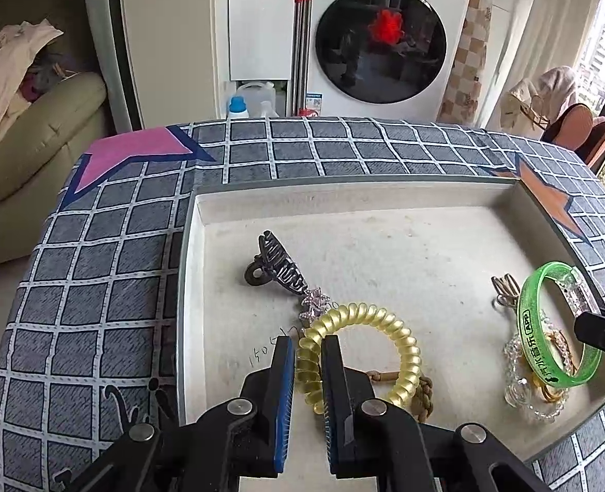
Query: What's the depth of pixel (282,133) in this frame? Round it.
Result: About 13 in.
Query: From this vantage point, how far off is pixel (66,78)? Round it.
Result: About 27 in.
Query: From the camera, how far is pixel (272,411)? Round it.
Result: About 3 in.
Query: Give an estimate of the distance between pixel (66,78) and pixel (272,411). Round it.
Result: About 43 in.
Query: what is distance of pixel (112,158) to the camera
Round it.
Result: About 12 in.
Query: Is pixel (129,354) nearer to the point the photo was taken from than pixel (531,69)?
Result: Yes.
